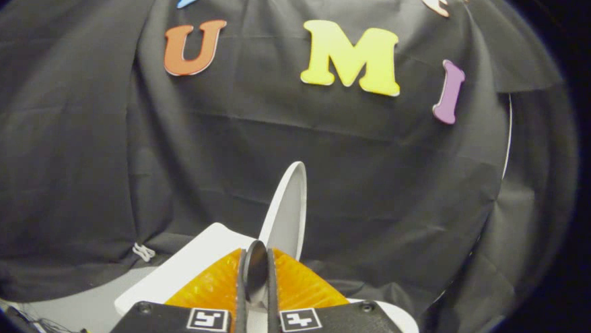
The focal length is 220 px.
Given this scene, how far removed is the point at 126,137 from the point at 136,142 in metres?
0.067

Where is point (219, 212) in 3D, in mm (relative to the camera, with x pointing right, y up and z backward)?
(-386, -271, -1043)

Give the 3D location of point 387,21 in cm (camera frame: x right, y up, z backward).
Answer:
(44.3, 70.9, -66.7)

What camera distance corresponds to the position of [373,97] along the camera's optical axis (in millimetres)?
792

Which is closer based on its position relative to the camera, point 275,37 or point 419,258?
point 275,37

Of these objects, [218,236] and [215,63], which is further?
[215,63]

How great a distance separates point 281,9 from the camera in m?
0.726

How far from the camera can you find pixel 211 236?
0.456m

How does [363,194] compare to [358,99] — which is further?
[363,194]

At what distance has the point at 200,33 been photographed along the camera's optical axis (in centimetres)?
79.2

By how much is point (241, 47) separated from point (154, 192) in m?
0.971

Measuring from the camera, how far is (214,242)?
44.0 centimetres

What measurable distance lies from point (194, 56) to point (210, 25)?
7.99 inches

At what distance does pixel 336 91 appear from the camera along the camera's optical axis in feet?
2.652

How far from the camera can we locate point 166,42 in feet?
2.630

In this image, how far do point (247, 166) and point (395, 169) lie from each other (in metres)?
0.656

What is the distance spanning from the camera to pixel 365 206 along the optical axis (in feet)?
3.059

